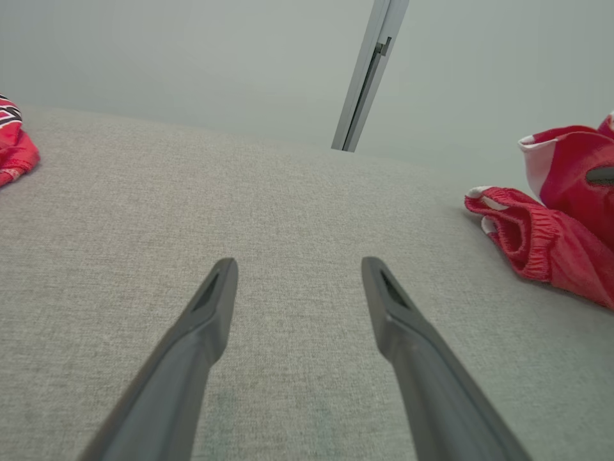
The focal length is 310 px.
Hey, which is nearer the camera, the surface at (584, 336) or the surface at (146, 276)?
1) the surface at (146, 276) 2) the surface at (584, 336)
1

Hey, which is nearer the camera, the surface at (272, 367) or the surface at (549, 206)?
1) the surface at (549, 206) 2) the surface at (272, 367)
2

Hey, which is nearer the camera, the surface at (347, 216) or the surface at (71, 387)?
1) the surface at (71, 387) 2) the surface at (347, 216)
1

